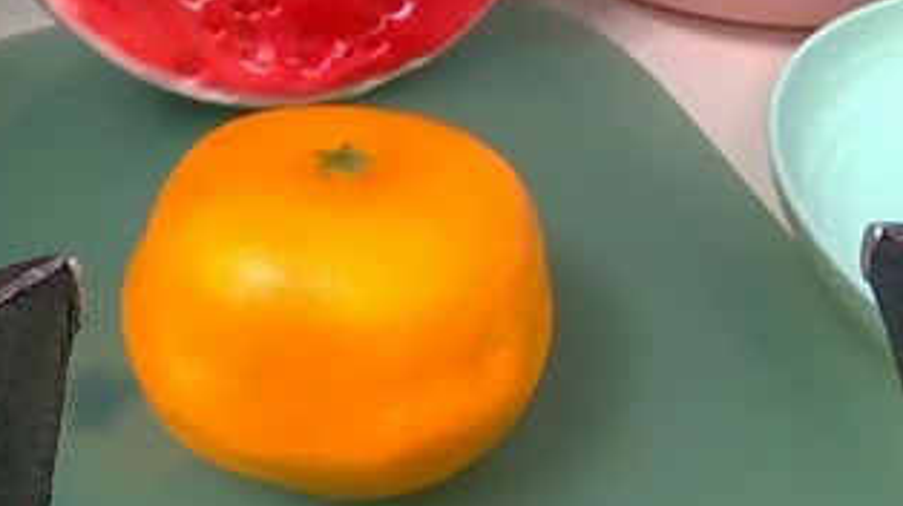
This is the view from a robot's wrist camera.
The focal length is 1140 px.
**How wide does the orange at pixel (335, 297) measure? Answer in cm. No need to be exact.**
Approximately 7 cm.

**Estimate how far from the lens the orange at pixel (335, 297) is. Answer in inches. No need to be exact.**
Approximately 7 in.

